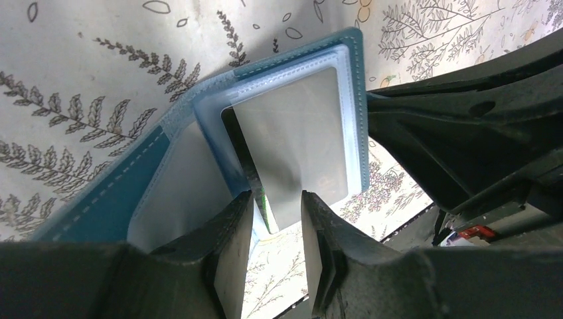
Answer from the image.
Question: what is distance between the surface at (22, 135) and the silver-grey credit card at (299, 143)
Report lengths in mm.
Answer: about 105 millimeters

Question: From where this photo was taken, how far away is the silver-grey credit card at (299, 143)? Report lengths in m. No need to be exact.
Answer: about 0.14 meters

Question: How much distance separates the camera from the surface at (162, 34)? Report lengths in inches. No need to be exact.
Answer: about 4 inches

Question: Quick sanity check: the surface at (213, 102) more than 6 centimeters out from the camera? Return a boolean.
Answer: true

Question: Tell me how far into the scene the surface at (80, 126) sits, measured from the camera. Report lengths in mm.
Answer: about 99 millimeters

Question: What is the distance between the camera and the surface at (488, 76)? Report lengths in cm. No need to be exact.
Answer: about 11 centimeters

